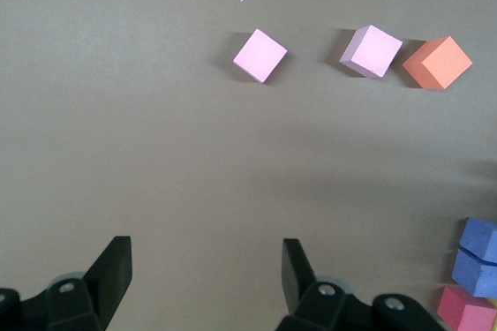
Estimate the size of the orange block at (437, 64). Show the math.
Real span: about 7.9 cm
Edge pixels: (422, 46), (453, 81)
Span in pixels = sqrt((453 - 422)^2 + (81 - 46)^2) = 47 px
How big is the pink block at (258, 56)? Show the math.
Real span: about 6.3 cm
Edge pixels: (247, 72), (271, 40)
Span in pixels = sqrt((271 - 247)^2 + (72 - 40)^2) = 40 px
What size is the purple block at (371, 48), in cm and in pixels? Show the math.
Real span: about 7.1 cm
Edge pixels: (359, 71), (382, 31)
Span in pixels = sqrt((382 - 359)^2 + (71 - 31)^2) = 46 px
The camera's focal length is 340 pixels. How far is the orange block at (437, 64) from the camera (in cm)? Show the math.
Distance = focal length * real span / span in pixels = 340 * 7.9 / 47 = 57.1 cm
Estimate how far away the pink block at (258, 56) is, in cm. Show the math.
Distance = focal length * real span / span in pixels = 340 * 6.3 / 40 = 53.5 cm
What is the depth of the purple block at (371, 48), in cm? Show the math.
Distance = focal length * real span / span in pixels = 340 * 7.1 / 46 = 52.5 cm
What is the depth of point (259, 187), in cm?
63.6
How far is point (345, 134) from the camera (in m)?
0.623
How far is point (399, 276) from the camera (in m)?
0.667
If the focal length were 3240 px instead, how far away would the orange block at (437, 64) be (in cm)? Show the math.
Distance = focal length * real span / span in pixels = 3240 * 7.9 / 47 = 544.6 cm
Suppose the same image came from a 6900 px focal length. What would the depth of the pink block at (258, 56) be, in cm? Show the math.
Distance = focal length * real span / span in pixels = 6900 * 6.3 / 40 = 1086.8 cm
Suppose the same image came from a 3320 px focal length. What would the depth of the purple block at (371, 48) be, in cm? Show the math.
Distance = focal length * real span / span in pixels = 3320 * 7.1 / 46 = 512.4 cm
